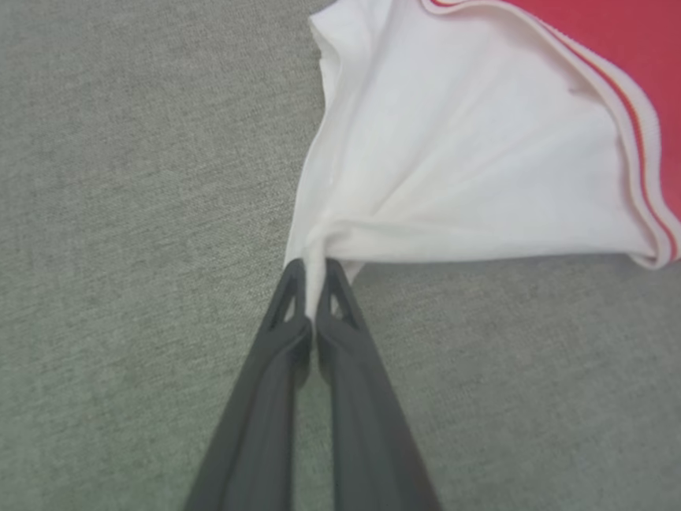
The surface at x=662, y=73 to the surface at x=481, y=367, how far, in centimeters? 13.6 cm
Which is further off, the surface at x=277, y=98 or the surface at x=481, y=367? the surface at x=277, y=98
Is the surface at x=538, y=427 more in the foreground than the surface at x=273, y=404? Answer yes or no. no
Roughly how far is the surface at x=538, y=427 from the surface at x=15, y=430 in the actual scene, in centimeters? 16.1 cm
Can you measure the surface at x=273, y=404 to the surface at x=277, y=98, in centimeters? 12.2 cm
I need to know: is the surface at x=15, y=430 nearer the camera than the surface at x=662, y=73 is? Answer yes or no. yes
